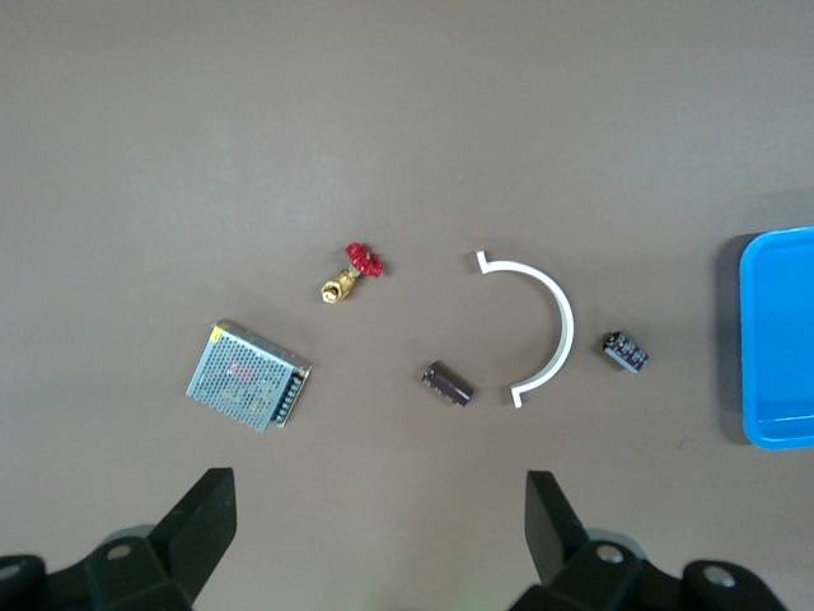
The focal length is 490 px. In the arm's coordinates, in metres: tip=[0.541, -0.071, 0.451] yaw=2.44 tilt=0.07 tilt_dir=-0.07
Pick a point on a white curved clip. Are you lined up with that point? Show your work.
White curved clip: pixel (499, 266)
Where the gripper would land: (424, 312)
Error right in the picture ≈ 0.090 m
Error up in the picture ≈ 0.056 m
Picture right, in the arm's axes = (cos(yaw), sin(yaw)) = (cos(2.44), sin(2.44)) = (-0.764, 0.645)
Picture up, in the arm's axes = (-sin(yaw), cos(yaw)) = (-0.645, -0.764)
Move = error right × picture right + error up × picture up = 0.090 × (-0.764, 0.645) + 0.056 × (-0.645, -0.764) = (-0.105, 0.015) m
New position = tip + move = (0.541, -0.071) + (-0.105, 0.015) = (0.436, -0.056) m
Distance to move = √((-0.105)² + 0.015²) = 0.106 m
Lined up (within 0.02 m)? 0.106 ≥ 0.02, so no
